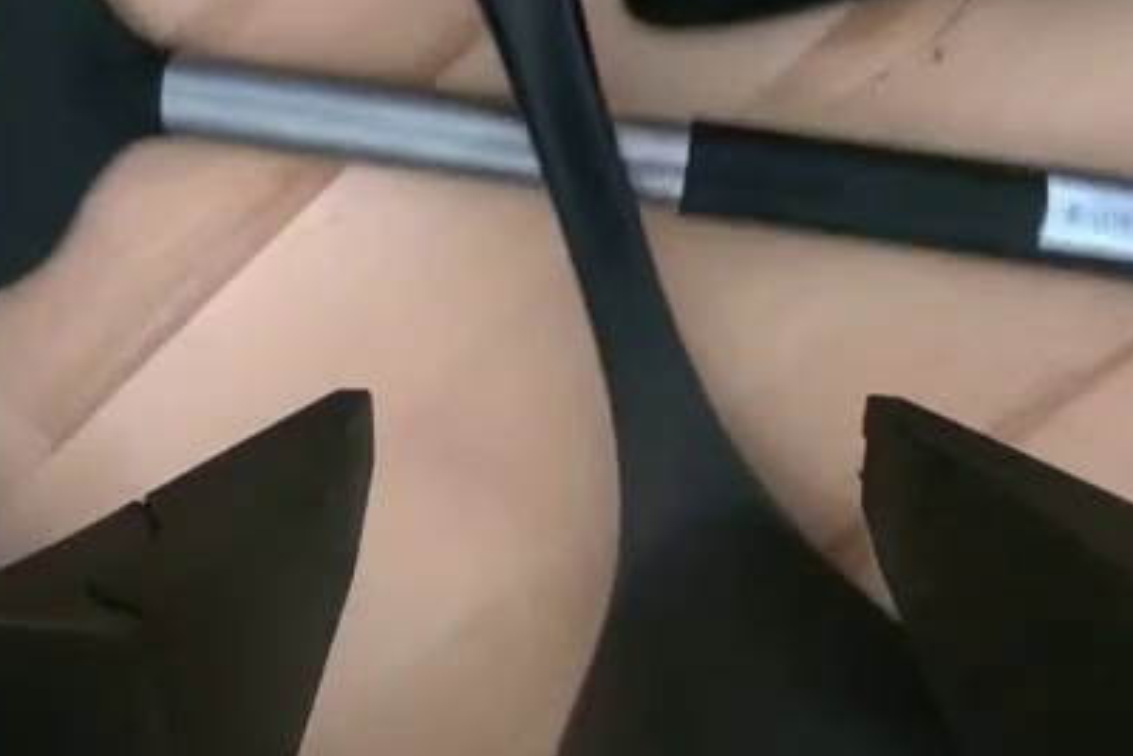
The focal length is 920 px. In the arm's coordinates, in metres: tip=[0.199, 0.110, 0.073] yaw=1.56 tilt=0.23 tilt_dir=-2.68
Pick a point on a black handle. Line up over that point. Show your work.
Black handle: pixel (607, 327)
Spot straight below the gripper: (632, 318)
Gap right in the image ≈ -0.004 m
Gap up in the image ≈ -0.002 m
Image right, in the arm's axes = (cos(yaw), sin(yaw)) = (cos(1.56), sin(1.56)) = (0.011, 1.000)
Image up, in the arm's axes = (-sin(yaw), cos(yaw)) = (-1.000, 0.011)
Move = gap right × image right + gap up × image up = -0.004 × (0.011, 1.000) + (-0.002) × (-1.000, 0.011) = (0.002, -0.004) m
Goal = tip + move = (0.199, 0.110) + (0.002, -0.004) = (0.201, 0.106) m
Length of the move = √(0.002² + (-0.004)²) = 0.004 m
Lined up before moving (within 0.02 m)? 0.004 < 0.02, so yes
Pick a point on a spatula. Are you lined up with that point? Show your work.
Spatula: pixel (26, 72)
Spot straight below the gripper: (632, 318)
Gap right in the image ≈ -0.124 m
Gap up in the image ≈ 0.046 m
Image right, in the arm's axes = (cos(yaw), sin(yaw)) = (cos(1.56), sin(1.56)) = (0.011, 1.000)
Image up, in the arm's axes = (-sin(yaw), cos(yaw)) = (-1.000, 0.011)
Move = gap right × image right + gap up × image up = -0.124 × (0.011, 1.000) + 0.046 × (-1.000, 0.011) = (-0.047, -0.123) m
Goal = tip + move = (0.199, 0.110) + (-0.047, -0.123) = (0.152, -0.013) m
Length of the move = √((-0.047)² + (-0.123)²) = 0.132 m
Lined up (within 0.02 m)? 0.132 ≥ 0.02, so no
